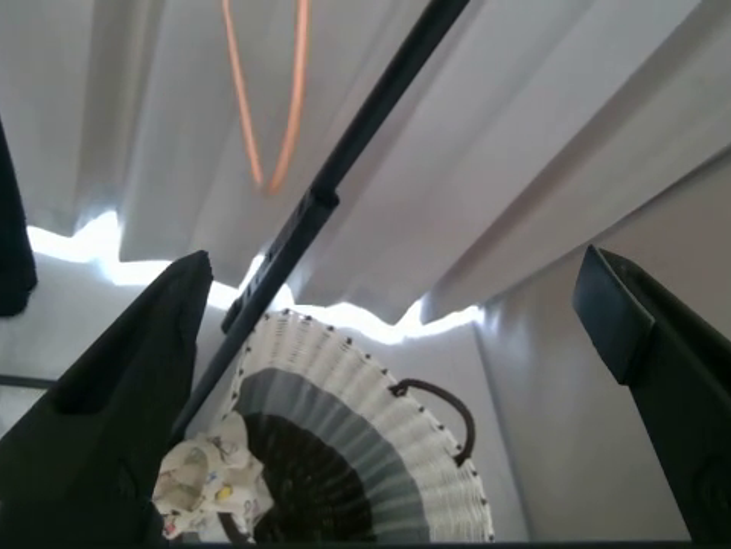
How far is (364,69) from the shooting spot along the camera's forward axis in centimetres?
75.2

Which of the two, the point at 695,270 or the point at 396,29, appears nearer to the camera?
the point at 396,29

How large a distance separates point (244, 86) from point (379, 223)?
0.38 m

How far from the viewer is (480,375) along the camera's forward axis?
1.44 metres

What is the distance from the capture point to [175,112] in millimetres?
787

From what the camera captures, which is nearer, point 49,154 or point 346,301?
point 49,154

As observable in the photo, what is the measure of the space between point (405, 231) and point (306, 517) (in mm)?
604

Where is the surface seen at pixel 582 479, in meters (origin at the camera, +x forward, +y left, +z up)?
(1.130, -0.499, -0.472)

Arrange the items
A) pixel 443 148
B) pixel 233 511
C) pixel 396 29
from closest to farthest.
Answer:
pixel 233 511 → pixel 396 29 → pixel 443 148

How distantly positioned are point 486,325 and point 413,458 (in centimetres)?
77.5

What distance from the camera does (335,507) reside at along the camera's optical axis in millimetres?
930

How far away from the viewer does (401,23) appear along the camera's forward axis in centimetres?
69.6

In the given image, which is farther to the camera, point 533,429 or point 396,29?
point 533,429

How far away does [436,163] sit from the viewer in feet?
2.95

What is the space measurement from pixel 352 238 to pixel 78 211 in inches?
21.26

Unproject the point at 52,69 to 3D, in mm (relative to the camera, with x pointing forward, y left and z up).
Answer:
(718, 469, 307)

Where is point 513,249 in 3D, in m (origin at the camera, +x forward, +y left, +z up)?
(1.201, -0.360, 0.062)

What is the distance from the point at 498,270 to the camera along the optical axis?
4.186 ft

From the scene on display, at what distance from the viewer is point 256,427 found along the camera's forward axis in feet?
2.87

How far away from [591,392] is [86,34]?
1.21 meters

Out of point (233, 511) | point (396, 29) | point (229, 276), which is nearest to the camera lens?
point (233, 511)

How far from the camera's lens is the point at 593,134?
3.006ft

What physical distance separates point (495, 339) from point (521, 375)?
137mm
